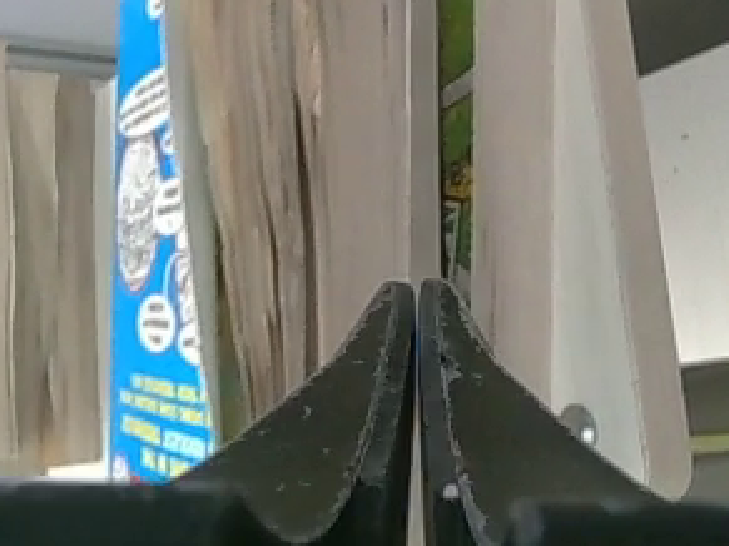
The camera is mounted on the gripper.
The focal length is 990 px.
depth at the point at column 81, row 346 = 49.2 cm
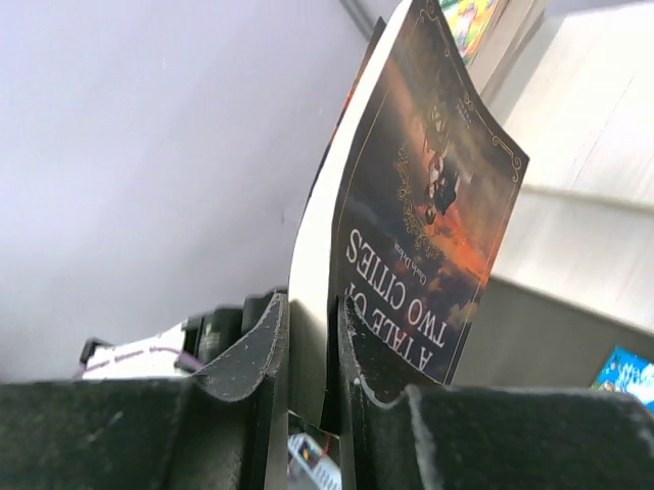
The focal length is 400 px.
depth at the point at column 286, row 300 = 13.5 cm
